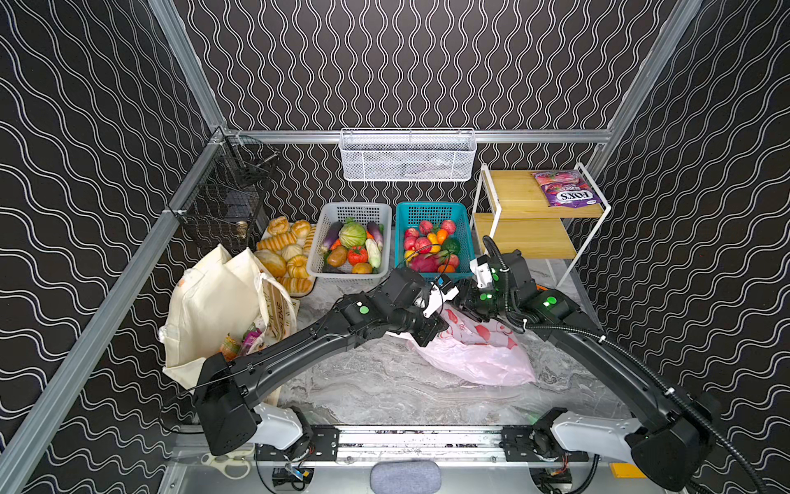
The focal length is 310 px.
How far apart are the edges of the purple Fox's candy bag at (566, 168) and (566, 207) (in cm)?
14.0
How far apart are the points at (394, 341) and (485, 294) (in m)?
0.39
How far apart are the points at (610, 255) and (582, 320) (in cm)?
59.4
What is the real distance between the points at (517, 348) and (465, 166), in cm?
52.2
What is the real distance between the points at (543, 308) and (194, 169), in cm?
90.5
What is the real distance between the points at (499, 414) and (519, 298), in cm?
41.3
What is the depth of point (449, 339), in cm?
70.6
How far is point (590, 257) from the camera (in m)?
1.07
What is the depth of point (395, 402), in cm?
82.7
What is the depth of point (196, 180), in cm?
79.1
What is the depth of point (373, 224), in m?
1.20
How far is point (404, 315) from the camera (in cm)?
60.1
